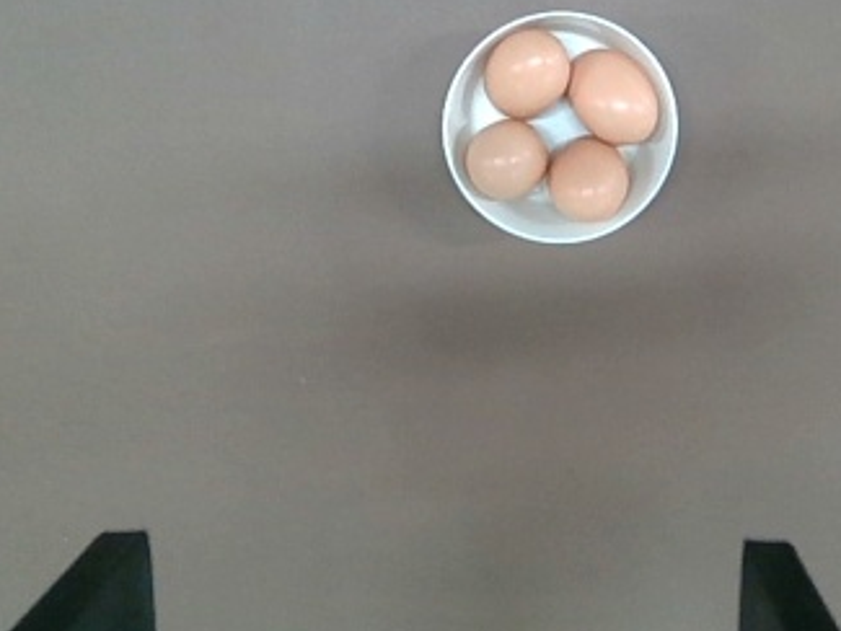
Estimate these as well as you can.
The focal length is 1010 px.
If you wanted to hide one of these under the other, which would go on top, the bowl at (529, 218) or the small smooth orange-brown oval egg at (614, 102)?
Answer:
the bowl
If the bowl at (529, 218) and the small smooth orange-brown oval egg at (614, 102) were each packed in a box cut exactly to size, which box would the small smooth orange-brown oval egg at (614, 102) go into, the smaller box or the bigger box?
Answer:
the smaller box
